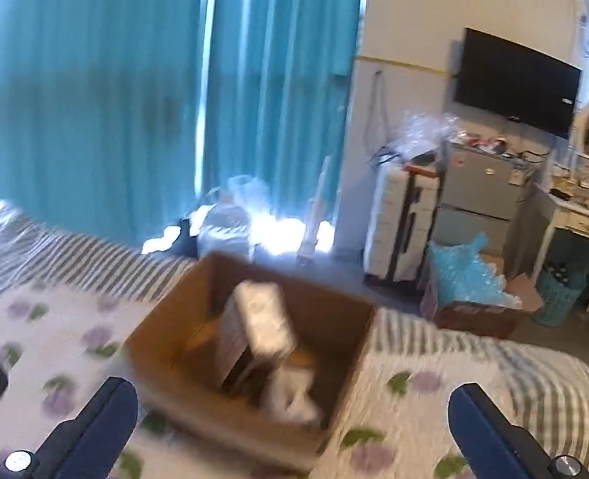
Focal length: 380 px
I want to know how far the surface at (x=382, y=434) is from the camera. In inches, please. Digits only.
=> 14.8
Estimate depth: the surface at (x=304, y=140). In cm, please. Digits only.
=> 220.5
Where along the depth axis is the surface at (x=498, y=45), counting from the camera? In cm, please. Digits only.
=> 157.5
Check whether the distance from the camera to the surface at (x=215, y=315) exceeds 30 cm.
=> yes
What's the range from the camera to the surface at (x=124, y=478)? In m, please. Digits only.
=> 0.301
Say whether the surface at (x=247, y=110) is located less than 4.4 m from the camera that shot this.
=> yes
